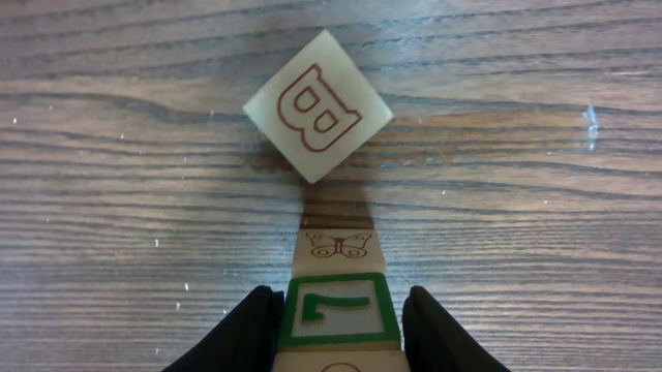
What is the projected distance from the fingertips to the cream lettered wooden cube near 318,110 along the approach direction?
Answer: Approximately 0.019 metres.
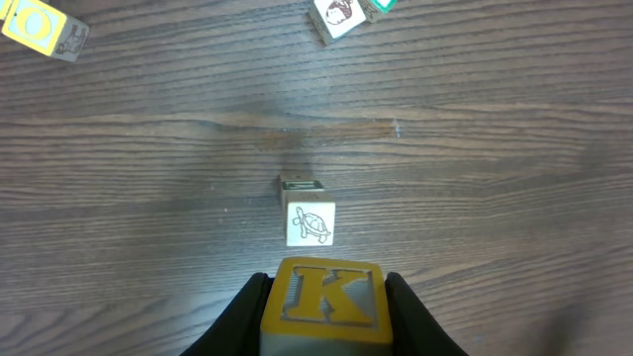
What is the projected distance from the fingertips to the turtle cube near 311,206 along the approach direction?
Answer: Approximately 0.102 metres.
